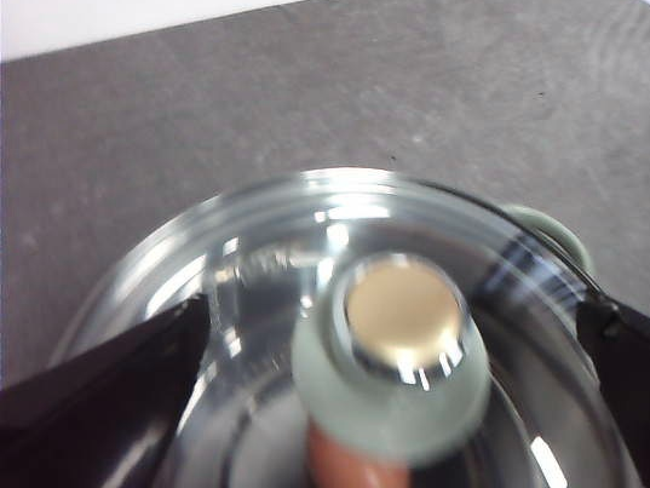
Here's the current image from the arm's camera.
Prompt: Sideways and up-down adjustment to point the claw at the brown egg at 337,466?
Response: 2.6 centimeters to the left, 12.9 centimeters down

Prompt: Does the end effector have to travel left to line up with the lid at 275,248? Write 1 for yes and 0 for no.
Response: 1

Prompt: If I'm looking through this camera, how far away is the brown egg at 337,466?
Response: 24.8 centimeters

